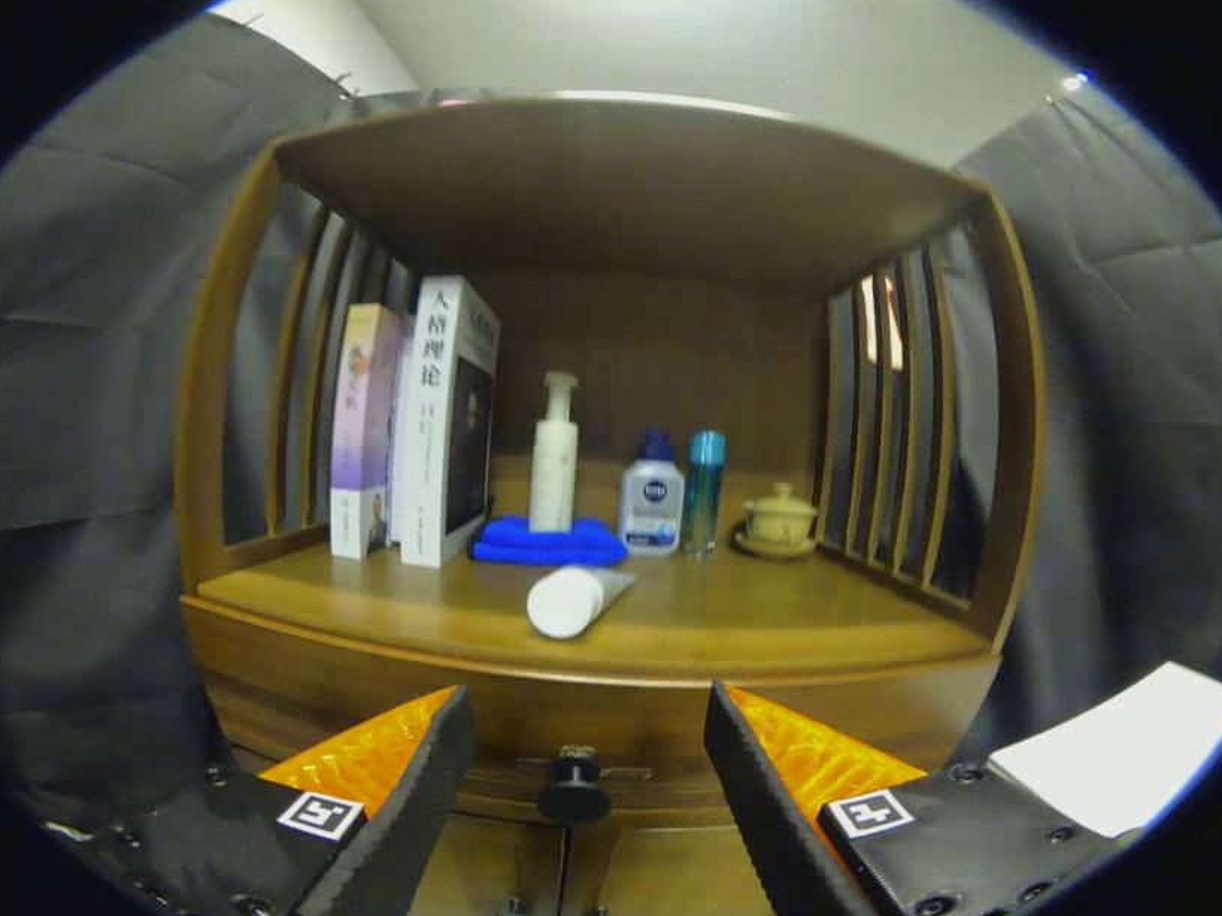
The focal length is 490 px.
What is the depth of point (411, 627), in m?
0.24
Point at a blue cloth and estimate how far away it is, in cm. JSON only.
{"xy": [509, 543], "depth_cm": 39.6}
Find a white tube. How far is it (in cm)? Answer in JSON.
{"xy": [576, 591], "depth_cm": 25.3}
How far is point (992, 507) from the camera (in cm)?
24.4
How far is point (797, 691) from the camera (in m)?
0.21
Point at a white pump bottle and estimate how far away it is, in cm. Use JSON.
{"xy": [557, 434], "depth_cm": 45.1}
